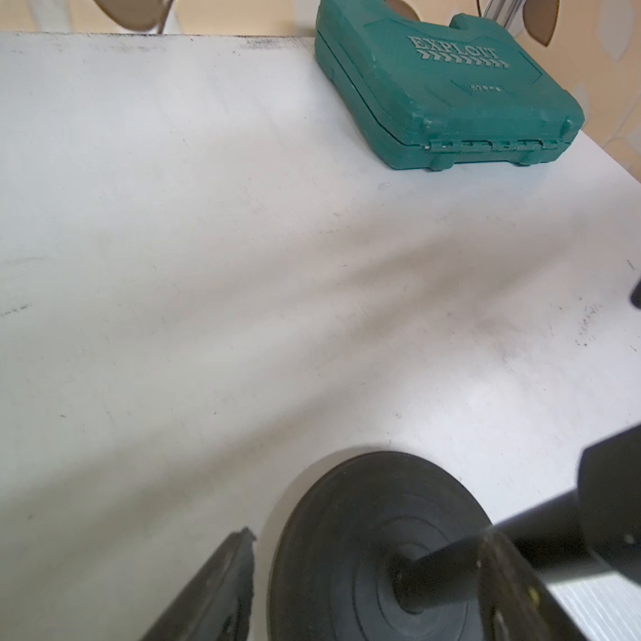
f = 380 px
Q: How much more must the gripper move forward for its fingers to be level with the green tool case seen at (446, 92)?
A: Approximately 31.5 centimetres.
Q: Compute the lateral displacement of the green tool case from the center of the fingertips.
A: 6.7 centimetres right.
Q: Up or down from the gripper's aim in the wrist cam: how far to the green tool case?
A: 11.8 centimetres up.
